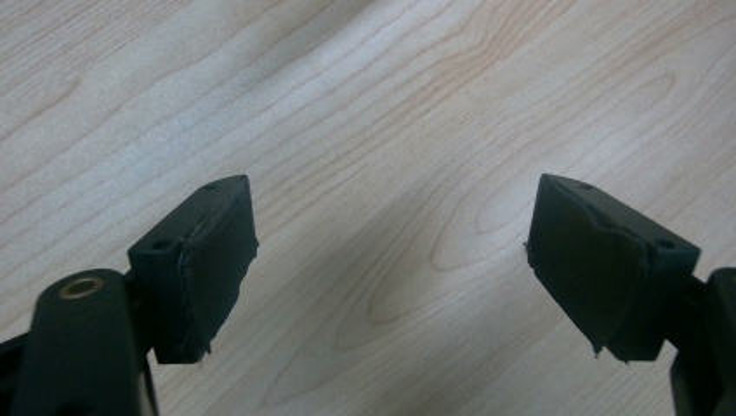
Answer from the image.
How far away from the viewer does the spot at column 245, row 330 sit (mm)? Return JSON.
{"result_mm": 131}
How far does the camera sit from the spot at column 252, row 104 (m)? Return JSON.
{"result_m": 0.135}
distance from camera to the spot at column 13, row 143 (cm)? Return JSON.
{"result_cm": 12.7}
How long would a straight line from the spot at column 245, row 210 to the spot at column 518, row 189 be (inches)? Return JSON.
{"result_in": 4.0}
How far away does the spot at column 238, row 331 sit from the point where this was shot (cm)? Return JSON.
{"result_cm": 13.0}
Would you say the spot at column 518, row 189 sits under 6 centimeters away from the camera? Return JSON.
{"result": false}
